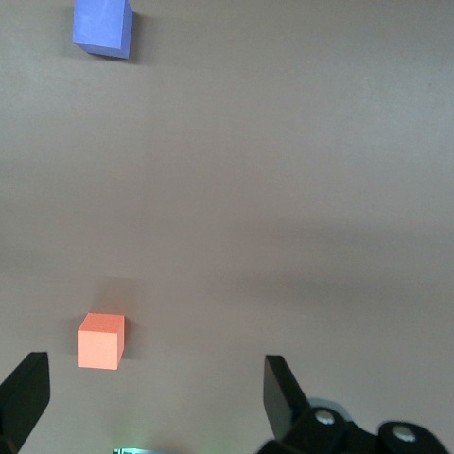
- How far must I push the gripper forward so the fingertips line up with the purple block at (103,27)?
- 0.308 m.
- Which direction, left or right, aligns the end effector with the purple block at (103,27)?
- Left.
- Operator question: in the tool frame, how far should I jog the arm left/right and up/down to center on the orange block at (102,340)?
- 0.108 m left, 0.153 m down.
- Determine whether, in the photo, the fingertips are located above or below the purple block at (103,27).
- Below.
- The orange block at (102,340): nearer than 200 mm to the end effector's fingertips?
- No.
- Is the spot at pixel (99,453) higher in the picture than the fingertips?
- No.
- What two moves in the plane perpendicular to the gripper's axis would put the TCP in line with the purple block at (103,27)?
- 0.083 m left, 0.268 m up.
